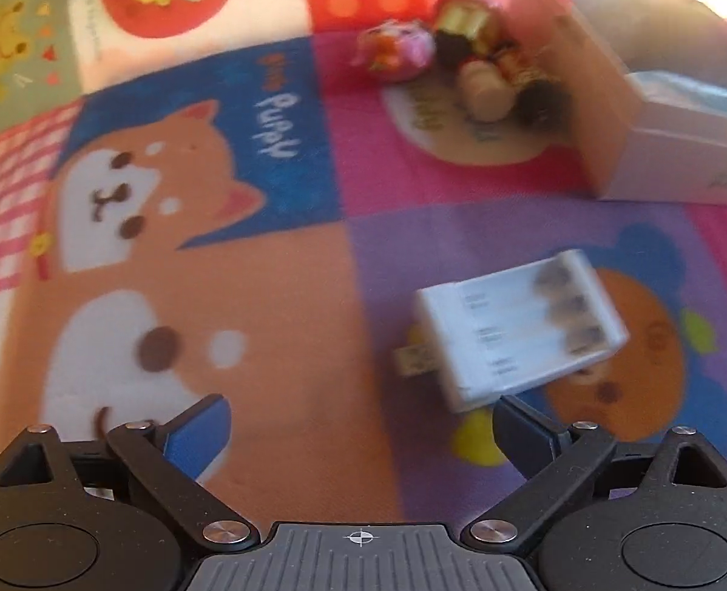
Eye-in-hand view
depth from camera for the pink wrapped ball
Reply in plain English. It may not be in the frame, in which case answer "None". Somewhere near 0.241 m.
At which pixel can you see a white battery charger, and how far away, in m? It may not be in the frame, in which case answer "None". (519, 336), 0.159 m
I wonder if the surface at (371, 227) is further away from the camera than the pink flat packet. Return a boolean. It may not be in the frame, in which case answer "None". None
